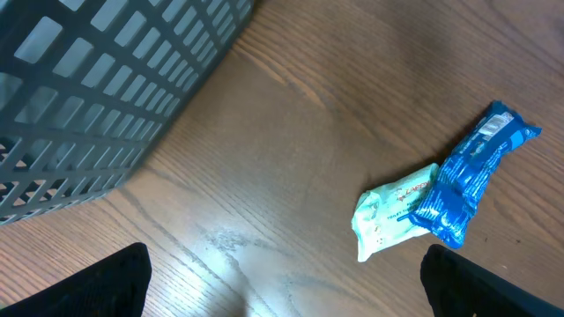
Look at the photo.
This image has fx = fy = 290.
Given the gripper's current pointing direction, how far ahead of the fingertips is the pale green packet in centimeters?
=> 20.5
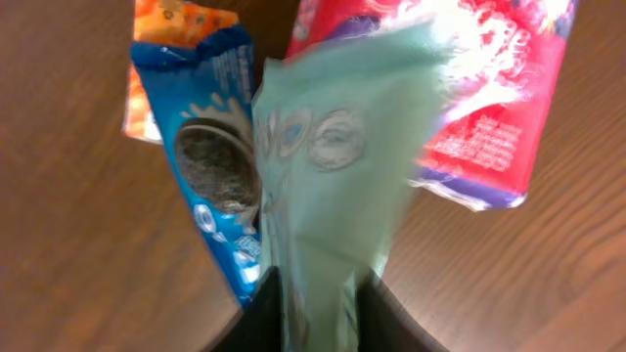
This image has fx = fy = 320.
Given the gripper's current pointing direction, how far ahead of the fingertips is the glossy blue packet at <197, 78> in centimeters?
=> 9.1
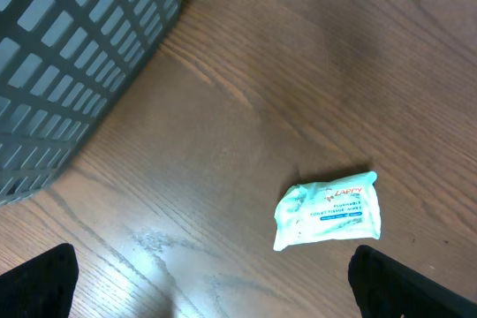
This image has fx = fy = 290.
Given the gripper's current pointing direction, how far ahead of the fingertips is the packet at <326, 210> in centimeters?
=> 20.6
